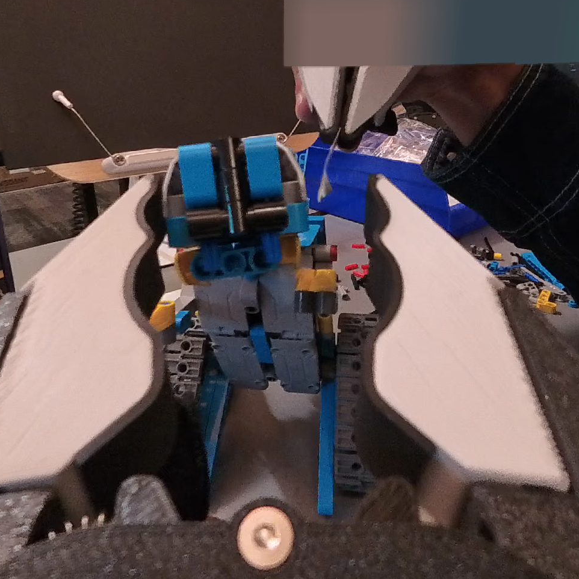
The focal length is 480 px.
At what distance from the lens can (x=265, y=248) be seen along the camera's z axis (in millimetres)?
142

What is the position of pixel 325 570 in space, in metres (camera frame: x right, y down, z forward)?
(0.003, 0.028, 0.054)

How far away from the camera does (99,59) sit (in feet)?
1.564

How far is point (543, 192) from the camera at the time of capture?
11.46 inches

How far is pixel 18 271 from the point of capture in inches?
22.35

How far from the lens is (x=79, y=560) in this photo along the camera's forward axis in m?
0.053

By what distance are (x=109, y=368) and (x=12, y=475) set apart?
18 mm

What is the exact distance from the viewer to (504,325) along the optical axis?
0.086 metres

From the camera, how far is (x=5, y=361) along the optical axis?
7.7cm

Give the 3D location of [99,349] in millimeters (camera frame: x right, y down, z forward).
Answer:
(-31, 9, 79)

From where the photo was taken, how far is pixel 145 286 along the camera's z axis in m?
0.099

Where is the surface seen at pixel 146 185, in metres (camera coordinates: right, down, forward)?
(-0.036, -0.027, 0.118)

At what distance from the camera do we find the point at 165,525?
0.056 meters
